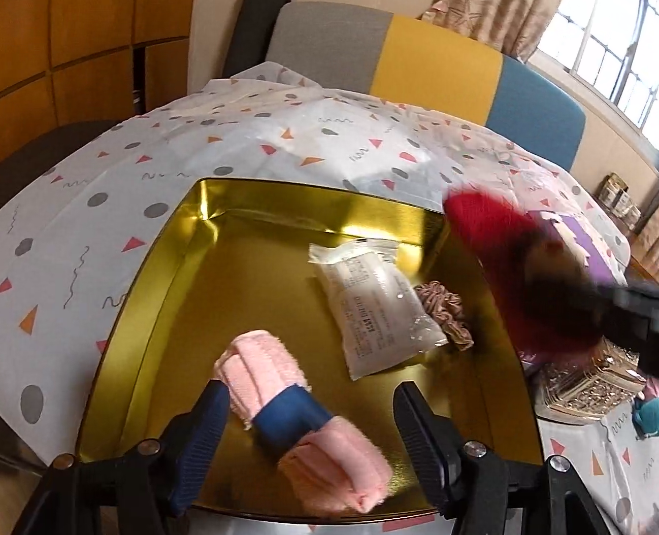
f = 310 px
| point (284, 427) depth (from camera) | 0.147 m |
| point (116, 139) depth (from camera) | 0.461 m |
| the cloth-covered bench at (59, 232) depth (from camera) | 0.266 m |
| point (422, 158) depth (from camera) | 0.578 m |
| point (288, 412) depth (from camera) | 0.153 m |
